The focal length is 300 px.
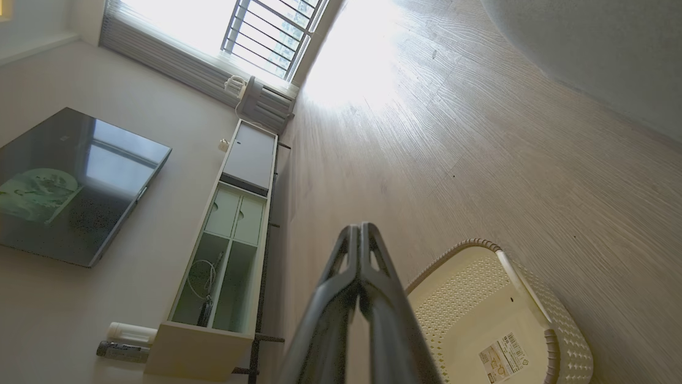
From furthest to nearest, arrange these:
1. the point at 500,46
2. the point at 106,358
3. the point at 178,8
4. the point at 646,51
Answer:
the point at 178,8 → the point at 106,358 → the point at 500,46 → the point at 646,51

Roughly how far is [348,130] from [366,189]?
20.59 inches

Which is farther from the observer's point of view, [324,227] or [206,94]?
[206,94]

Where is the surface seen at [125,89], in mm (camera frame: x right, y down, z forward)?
(-1985, -947, 2812)

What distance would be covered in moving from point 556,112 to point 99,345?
5.853 feet

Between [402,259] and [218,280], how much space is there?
1.006 metres

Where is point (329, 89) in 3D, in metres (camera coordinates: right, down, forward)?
(-0.087, -0.775, 2.279)

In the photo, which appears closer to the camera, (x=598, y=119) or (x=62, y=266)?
(x=598, y=119)

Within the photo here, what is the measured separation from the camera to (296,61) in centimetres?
346.5

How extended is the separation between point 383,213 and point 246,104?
8.471 ft

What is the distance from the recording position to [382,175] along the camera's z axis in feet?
3.540

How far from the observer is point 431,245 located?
743 millimetres

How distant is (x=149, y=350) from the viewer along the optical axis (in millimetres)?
1334

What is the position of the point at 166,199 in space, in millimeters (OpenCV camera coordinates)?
(-1164, 51, 2077)

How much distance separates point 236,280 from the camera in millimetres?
1761

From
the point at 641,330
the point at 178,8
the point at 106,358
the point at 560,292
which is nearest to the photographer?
the point at 641,330

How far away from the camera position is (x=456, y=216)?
2.277 ft

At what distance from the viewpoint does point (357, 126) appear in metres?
1.476

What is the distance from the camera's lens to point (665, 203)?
360 mm

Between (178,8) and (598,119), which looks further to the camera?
(178,8)

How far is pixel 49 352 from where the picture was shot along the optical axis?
1232 mm

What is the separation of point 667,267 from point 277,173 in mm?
2838

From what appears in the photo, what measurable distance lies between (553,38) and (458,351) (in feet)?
1.687
